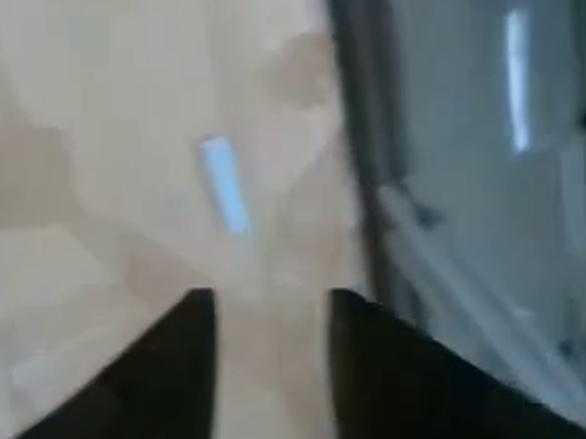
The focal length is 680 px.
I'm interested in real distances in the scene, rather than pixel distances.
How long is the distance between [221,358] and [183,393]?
0.196 m

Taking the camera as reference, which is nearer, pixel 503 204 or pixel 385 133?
pixel 385 133

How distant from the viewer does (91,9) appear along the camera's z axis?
209mm

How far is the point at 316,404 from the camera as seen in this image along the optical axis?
8.6 centimetres

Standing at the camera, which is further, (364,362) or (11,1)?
(11,1)

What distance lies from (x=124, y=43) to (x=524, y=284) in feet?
0.794

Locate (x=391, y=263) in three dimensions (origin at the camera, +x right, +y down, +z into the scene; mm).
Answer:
(41, 19, 305)

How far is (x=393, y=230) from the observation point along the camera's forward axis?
303 mm

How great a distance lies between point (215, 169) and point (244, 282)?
0.154 ft

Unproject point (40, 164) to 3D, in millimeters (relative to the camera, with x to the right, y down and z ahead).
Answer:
(-81, -17, 208)

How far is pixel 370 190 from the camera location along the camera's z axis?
29.3 centimetres

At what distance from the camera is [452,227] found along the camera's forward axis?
12.80 inches

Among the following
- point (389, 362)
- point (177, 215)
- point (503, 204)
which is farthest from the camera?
point (503, 204)

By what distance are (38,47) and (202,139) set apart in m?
0.066

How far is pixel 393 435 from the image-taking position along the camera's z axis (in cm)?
6.6

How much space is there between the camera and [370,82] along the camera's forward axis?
283 millimetres

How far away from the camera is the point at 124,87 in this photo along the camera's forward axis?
0.220 metres

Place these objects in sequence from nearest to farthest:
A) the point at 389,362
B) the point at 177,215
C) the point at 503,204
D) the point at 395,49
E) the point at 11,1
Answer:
the point at 389,362 < the point at 11,1 < the point at 177,215 < the point at 395,49 < the point at 503,204

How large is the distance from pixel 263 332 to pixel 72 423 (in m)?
0.212

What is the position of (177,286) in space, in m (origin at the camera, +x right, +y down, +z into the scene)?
(-0.043, 0.024, 0.245)

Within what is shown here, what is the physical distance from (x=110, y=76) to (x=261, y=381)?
0.134m

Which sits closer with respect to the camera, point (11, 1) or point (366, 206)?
point (11, 1)

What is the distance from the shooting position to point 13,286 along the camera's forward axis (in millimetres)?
208
